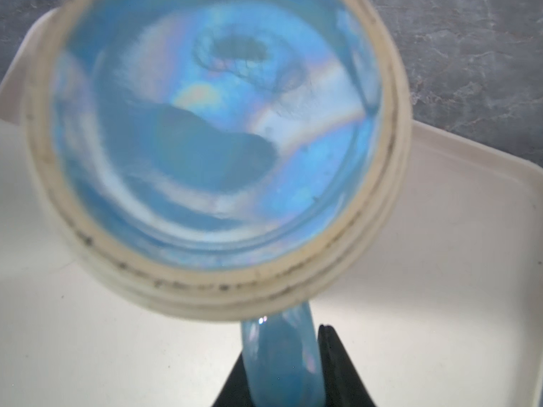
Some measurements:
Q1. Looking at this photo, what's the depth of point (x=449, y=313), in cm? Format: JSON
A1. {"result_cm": 14}

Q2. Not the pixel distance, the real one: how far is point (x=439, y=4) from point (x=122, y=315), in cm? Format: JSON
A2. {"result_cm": 31}

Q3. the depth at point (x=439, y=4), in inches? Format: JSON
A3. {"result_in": 7}

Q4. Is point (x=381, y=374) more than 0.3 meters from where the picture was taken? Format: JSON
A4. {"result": false}

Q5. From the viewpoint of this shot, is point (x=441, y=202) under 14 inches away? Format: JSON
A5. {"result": true}

